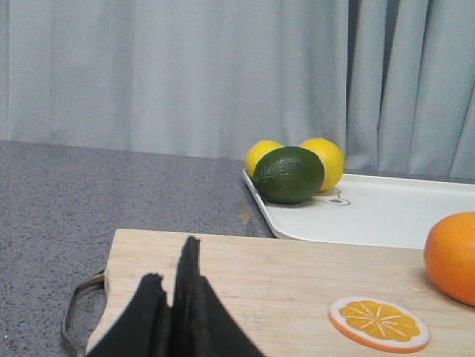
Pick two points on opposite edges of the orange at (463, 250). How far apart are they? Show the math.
Actual size ≈ 6.3 cm
Edges: (463, 213), (463, 301)
Size in pixels = 301 - 213 = 88 px
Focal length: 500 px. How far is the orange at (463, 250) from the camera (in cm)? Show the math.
Distance from the camera = focal length · actual size / size in pixels = 500 · 6.3 / 88 = 35.8 cm
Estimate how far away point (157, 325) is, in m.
0.101
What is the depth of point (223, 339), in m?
0.089
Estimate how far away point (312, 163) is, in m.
0.555
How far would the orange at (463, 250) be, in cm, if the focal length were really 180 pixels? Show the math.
Distance from the camera = focal length · actual size / size in pixels = 180 · 6.3 / 88 = 12.9 cm
